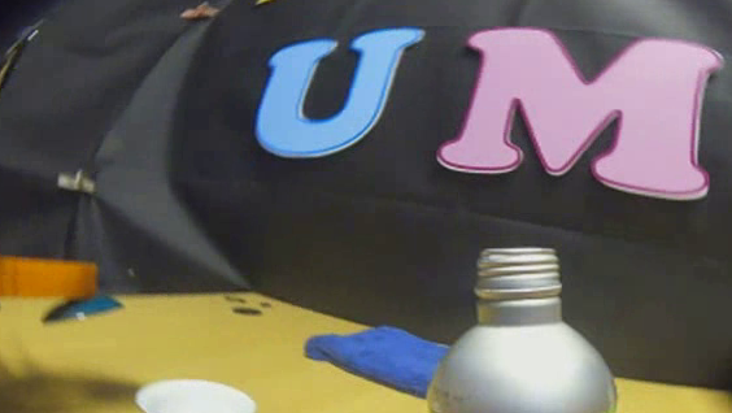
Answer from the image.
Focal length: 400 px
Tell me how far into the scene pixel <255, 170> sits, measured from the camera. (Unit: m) 0.750
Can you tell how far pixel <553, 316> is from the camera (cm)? 11.2
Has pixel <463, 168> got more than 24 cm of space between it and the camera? Yes
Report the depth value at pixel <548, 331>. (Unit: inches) 4.2
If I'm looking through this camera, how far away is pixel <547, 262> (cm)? 11.7
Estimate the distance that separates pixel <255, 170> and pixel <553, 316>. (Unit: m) 0.713
